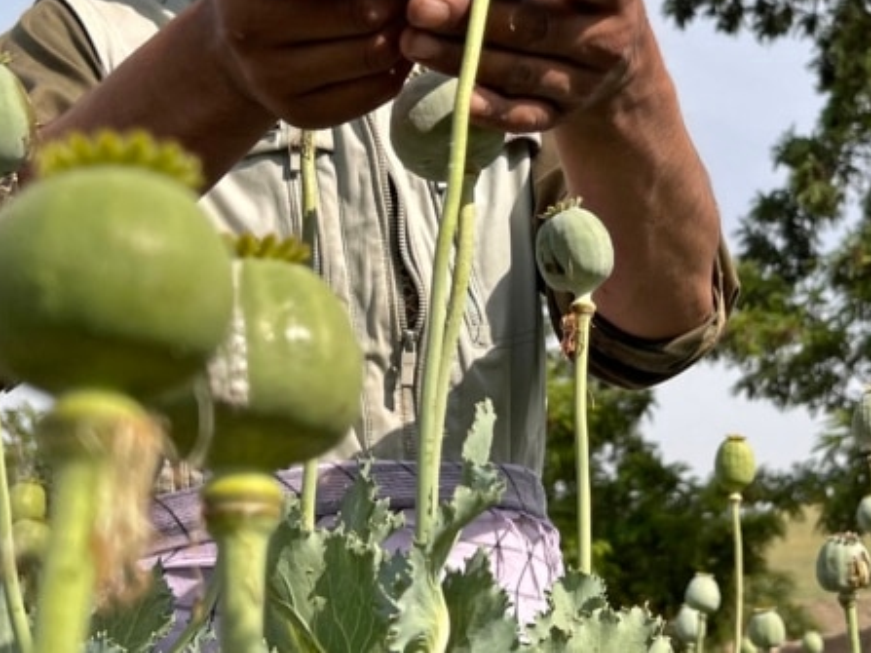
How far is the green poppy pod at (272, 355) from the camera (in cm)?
57.5
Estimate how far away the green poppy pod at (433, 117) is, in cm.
148.3
